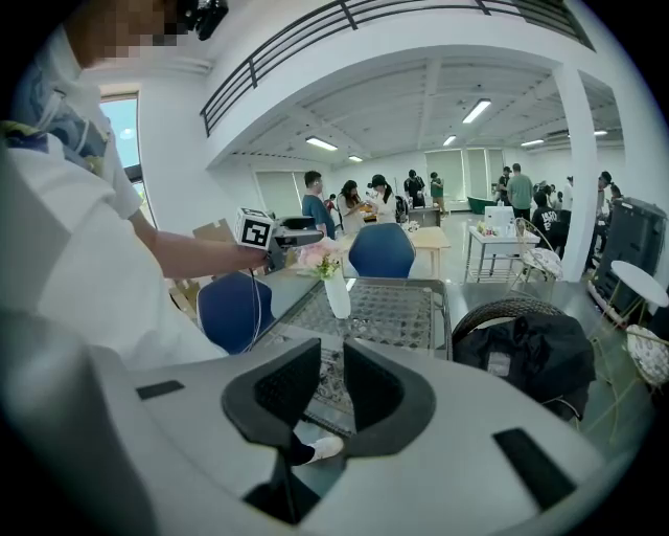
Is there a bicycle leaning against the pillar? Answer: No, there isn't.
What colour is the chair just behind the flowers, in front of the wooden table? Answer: The chair is dark blue.
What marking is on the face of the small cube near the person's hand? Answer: It has a black-and-white square marker pattern, similar to a QR code.
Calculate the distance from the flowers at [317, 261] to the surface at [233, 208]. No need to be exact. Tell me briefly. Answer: Around 12 feet.
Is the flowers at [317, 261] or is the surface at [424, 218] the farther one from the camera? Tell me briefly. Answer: The surface at [424, 218].
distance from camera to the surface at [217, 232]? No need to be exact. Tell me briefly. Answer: About 9 feet.
